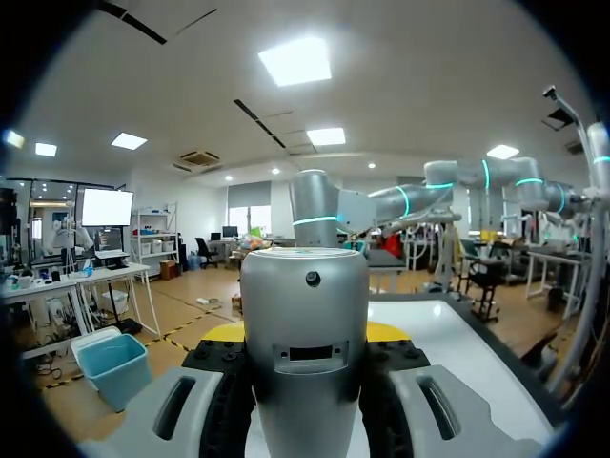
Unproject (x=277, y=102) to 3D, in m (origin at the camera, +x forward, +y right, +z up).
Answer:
(2.087, -0.395, 1.654)

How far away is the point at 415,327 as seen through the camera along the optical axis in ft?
1.640

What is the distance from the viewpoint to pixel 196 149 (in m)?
3.102

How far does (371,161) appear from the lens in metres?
4.140

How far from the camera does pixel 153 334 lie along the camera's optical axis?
4.669 ft

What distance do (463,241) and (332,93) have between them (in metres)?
2.451

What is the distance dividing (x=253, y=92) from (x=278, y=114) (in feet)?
2.044

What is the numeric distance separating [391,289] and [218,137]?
328.9 centimetres

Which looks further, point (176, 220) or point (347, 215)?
point (176, 220)

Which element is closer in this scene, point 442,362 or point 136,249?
point 442,362

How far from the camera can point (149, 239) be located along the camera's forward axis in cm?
344.7

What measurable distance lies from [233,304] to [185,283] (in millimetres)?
1552

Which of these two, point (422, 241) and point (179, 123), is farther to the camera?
point (422, 241)

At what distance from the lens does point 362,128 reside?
280.1 cm

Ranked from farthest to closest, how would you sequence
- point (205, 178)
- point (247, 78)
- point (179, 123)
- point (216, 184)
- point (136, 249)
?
1. point (216, 184)
2. point (205, 178)
3. point (136, 249)
4. point (179, 123)
5. point (247, 78)

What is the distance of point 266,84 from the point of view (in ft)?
5.549

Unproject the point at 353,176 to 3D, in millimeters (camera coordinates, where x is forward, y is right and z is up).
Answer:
(4901, 1104, 1526)

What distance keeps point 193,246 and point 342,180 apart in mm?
4278

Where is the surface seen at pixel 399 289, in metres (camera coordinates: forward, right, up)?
(2.909, 1.432, -0.850)

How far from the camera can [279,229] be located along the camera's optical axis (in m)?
5.188

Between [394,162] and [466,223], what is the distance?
7.697ft

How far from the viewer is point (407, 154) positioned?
11.762 ft

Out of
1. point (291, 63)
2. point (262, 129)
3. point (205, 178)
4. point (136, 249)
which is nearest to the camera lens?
point (291, 63)
